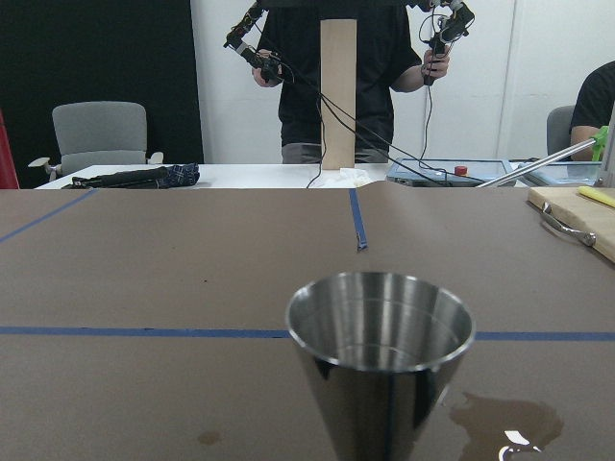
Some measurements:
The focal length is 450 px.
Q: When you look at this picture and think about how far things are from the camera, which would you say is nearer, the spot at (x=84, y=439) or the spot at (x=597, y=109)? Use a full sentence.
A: Looking at the spot at (x=84, y=439) and the spot at (x=597, y=109), what sits nearer the lens is the spot at (x=84, y=439).
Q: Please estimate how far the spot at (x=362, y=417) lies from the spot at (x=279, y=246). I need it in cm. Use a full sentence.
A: From the spot at (x=362, y=417) to the spot at (x=279, y=246) it is 36.5 centimeters.
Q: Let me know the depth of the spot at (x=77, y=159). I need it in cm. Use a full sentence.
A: From the viewpoint of this photo, the spot at (x=77, y=159) is 223.7 centimeters away.
